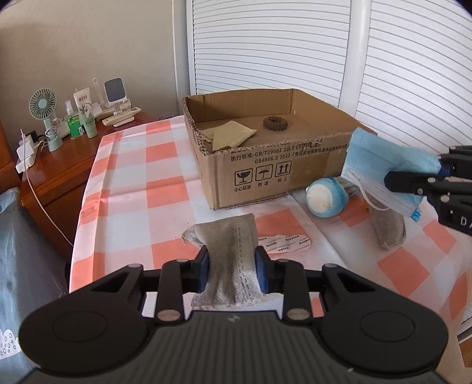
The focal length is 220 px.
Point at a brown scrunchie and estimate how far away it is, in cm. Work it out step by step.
Pixel: (276, 123)
Edge pixels: (262, 123), (288, 123)
Size in the image = 288 − 262 = 26 px
Real size ≈ 4.7 cm
Depth = focal length × real size / size in the image = 220 × 4.7 / 26 = 39.8 cm
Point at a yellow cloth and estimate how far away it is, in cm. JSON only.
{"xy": [230, 134], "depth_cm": 35.4}
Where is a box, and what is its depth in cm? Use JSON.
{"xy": [265, 165], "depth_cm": 23.3}
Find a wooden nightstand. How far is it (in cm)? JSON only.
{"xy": [59, 168], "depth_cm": 44.1}
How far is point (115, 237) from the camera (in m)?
0.225
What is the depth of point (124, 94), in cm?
59.8
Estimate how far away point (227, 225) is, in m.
0.159
